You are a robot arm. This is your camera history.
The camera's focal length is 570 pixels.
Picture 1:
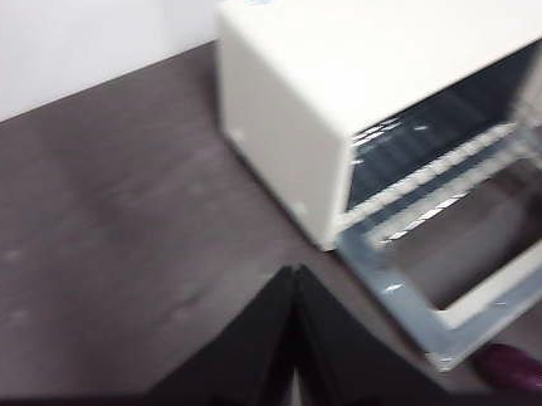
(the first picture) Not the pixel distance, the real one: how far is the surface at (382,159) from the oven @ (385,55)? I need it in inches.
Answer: Around 7.4 in, point to point.
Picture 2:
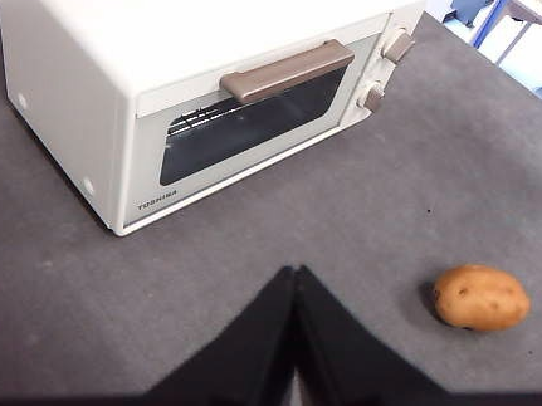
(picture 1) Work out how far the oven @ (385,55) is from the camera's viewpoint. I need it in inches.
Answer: Roughly 19.2 in from the viewpoint.
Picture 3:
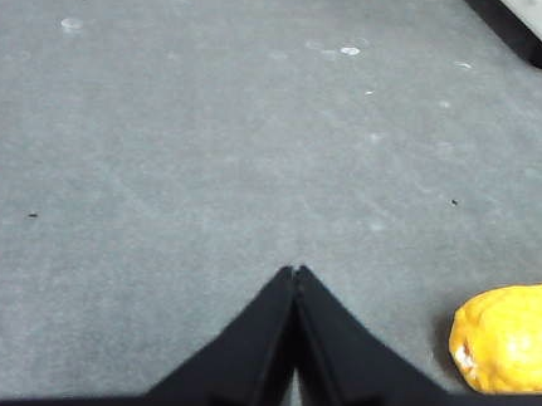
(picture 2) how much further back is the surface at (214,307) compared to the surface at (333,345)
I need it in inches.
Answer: I'd say 17.2 in.
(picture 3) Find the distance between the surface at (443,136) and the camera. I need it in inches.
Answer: 14.4 in from the camera.
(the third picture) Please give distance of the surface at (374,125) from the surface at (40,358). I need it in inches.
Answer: I get 9.3 in.
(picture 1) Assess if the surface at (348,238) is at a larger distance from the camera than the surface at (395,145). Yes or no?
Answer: no
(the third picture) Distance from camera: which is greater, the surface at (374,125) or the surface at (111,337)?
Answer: It's the surface at (374,125).
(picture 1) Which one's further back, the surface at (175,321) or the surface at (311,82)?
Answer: Looks like the surface at (175,321).
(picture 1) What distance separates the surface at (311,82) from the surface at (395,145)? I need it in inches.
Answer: Roughly 9.2 in.
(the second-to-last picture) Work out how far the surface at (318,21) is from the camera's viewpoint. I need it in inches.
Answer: The camera is 19.5 in from the surface at (318,21).
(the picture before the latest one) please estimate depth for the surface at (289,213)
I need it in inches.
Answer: 24.5 in.
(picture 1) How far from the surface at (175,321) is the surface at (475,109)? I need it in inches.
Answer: It's about 17.3 in.
